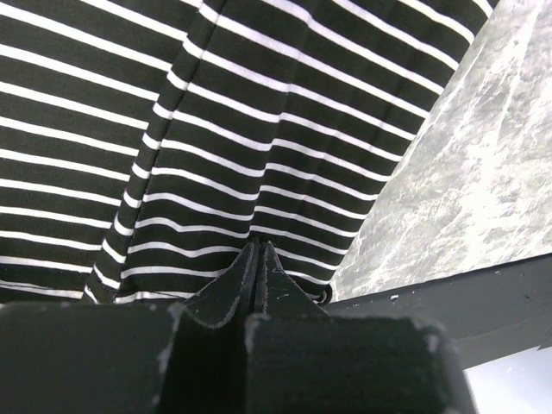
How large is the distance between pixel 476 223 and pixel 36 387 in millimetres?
212

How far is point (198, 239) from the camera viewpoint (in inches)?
5.44

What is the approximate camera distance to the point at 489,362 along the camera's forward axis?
0.299 m

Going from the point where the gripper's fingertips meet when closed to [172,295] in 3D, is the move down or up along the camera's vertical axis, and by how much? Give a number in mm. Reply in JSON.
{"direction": "down", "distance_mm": 21}

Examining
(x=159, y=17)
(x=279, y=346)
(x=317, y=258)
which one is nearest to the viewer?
(x=279, y=346)

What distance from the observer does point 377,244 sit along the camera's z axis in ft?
0.579

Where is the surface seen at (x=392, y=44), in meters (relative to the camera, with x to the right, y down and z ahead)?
(0.041, -0.057, 0.116)

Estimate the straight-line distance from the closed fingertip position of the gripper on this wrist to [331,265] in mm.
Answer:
36

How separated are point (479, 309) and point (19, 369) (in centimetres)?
27.9

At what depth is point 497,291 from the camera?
0.236 metres

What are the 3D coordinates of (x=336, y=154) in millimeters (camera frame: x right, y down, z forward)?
(25, -22, 134)

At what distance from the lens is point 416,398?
29 mm

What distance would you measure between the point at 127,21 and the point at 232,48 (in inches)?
1.20

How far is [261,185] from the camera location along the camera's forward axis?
0.135 m

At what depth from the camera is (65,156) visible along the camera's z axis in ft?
0.365

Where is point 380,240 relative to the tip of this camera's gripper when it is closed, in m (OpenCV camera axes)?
(0.061, -0.002, 0.026)

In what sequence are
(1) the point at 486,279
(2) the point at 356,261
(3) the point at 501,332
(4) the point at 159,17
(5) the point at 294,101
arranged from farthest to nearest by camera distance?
(3) the point at 501,332 → (1) the point at 486,279 → (2) the point at 356,261 → (5) the point at 294,101 → (4) the point at 159,17

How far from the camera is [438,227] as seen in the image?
18.3 cm

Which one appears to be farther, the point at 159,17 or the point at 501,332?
the point at 501,332

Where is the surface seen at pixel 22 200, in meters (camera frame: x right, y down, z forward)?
(-0.087, -0.003, 0.115)

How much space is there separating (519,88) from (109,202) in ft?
0.584

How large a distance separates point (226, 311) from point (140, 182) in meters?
0.068

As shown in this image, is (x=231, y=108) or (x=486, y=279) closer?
(x=231, y=108)

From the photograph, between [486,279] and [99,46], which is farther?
[486,279]

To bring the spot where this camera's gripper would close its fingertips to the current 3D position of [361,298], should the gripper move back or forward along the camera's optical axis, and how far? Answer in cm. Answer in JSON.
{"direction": "forward", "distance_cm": 4.9}

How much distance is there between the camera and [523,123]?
6.28 inches
